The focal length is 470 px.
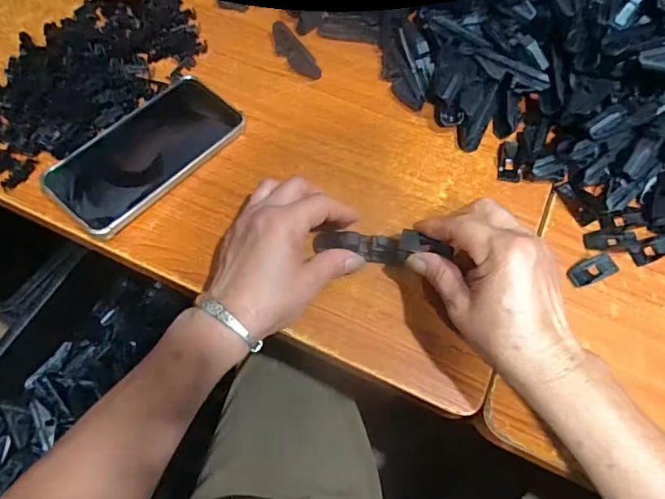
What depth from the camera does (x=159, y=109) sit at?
2.388ft

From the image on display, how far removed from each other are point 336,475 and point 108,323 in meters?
0.488

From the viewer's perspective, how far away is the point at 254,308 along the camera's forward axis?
0.309m

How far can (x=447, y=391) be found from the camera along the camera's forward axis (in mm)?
347

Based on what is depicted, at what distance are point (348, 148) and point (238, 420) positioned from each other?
28.8cm

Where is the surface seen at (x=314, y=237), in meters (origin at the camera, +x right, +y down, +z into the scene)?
(-0.016, -0.010, 0.402)

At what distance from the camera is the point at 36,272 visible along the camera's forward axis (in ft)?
2.173

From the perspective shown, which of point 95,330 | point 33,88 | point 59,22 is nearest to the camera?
point 33,88

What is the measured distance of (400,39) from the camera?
459mm

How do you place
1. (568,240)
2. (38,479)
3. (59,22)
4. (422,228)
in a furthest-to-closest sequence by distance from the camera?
(59,22), (568,240), (422,228), (38,479)

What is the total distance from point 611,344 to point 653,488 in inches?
5.42

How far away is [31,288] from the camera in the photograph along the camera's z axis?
662mm

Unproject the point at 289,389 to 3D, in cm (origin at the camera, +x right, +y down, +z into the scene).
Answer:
(-4.3, 14.0, 47.2)

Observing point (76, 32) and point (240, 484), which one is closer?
point (240, 484)

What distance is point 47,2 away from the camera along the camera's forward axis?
0.517m

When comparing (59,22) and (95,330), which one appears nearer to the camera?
(59,22)

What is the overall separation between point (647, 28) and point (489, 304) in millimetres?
322

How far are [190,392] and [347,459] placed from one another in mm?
221

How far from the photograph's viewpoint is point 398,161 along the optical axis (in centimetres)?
43.5

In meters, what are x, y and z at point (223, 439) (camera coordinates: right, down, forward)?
(-0.108, 0.188, 0.467)

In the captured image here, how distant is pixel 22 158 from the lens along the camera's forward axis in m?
0.418

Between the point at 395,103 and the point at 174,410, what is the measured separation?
1.098ft
